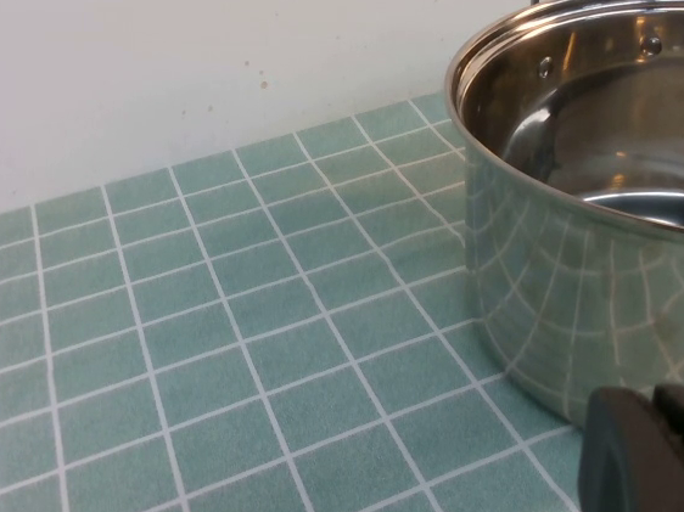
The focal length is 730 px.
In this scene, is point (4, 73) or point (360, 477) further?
point (4, 73)

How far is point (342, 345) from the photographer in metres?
0.411

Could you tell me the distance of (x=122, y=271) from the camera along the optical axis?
0.482 meters

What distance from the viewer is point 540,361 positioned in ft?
1.110

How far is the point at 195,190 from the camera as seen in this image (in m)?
0.555

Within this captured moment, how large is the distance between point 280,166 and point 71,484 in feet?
0.968

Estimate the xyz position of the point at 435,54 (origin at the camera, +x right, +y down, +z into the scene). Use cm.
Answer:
(7.9, -17.1, 62.0)

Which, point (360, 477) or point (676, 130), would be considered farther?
point (676, 130)

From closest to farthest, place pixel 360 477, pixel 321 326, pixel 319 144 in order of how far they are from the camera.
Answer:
1. pixel 360 477
2. pixel 321 326
3. pixel 319 144

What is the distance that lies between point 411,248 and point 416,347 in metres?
0.091

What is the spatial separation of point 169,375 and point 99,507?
3.25 inches

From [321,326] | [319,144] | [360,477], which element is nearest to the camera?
[360,477]

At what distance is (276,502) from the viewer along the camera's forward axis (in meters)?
0.334

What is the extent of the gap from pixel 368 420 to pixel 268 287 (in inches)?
4.91

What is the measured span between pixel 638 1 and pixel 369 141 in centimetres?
24.2

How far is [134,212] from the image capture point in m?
0.538

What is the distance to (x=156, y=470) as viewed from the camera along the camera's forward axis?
0.355m

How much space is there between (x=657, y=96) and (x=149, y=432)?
13.18 inches

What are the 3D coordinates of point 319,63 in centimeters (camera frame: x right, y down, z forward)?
(-1.8, -15.3, 58.5)

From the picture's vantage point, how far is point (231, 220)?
20.45 inches

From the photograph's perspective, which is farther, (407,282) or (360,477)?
(407,282)

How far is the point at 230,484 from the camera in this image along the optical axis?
344mm

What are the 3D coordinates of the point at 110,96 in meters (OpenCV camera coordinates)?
(-0.167, -0.115, 0.536)
